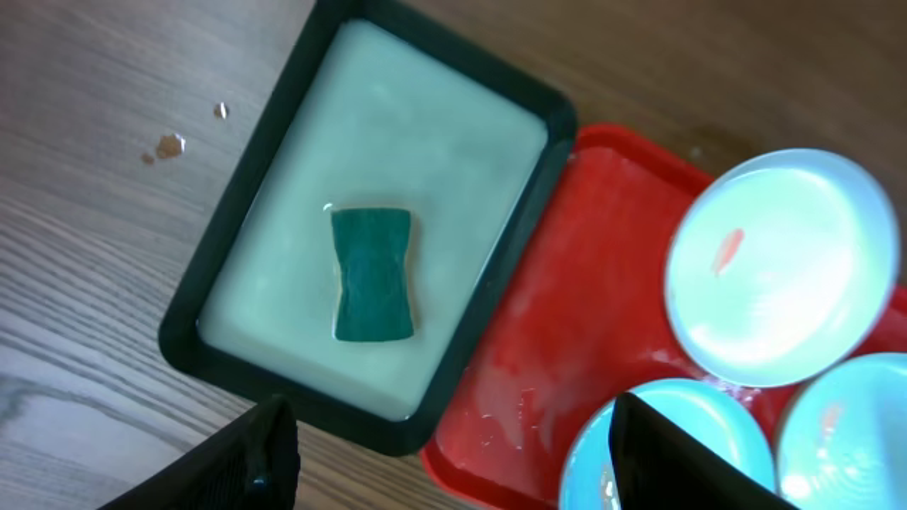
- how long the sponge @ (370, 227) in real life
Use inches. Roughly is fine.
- It comes to about 3 inches.
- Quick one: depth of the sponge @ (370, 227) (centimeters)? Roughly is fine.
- I'd say 30 centimeters.
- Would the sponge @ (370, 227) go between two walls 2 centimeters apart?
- No.
